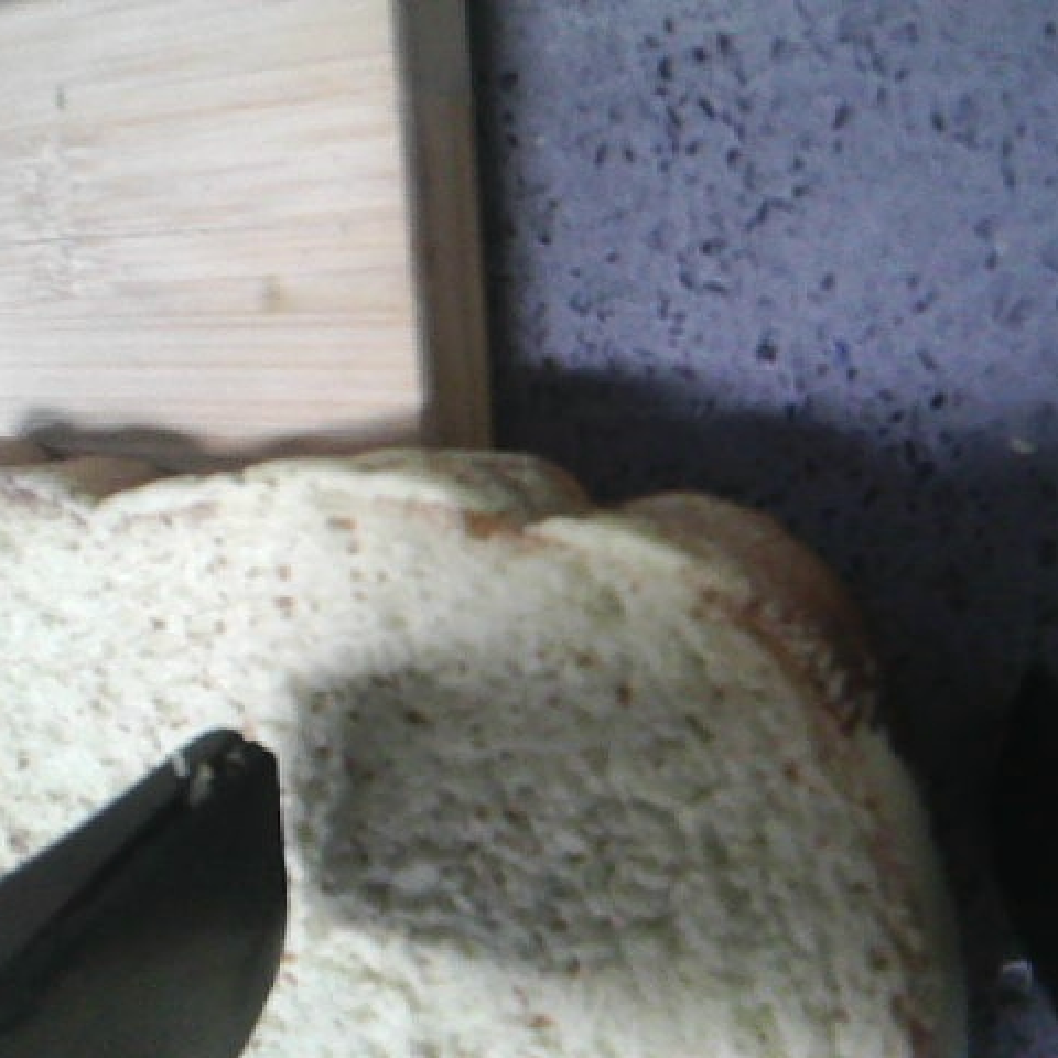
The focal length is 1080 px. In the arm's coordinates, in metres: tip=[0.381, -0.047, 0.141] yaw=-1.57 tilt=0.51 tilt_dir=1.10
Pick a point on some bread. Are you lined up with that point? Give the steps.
Bread: pixel (602, 814)
Going straight down, the gripper lands at: (635, 801)
Offset right in the picture ≈ -0.003 m
Offset up in the picture ≈ -0.001 m
Picture right, in the arm's axes = (cos(yaw), sin(yaw)) = (cos(-1.57), sin(-1.57)) = (0.001, -1.000)
Picture up, in the arm's axes = (-sin(yaw), cos(yaw)) = (1.000, 0.001)
Move = offset right × picture right + offset up × picture up = -0.003 × (0.001, -1.000) + (-0.001) × (1.000, 0.001) = (-0.001, 0.003) m
Target = tip + move = (0.381, -0.047) + (-0.001, 0.003) = (0.380, -0.044) m
Distance to move = √((-0.001)² + 0.003²) = 0.003 m
Lined up (within 0.02 m)? 0.003 < 0.02, so yes
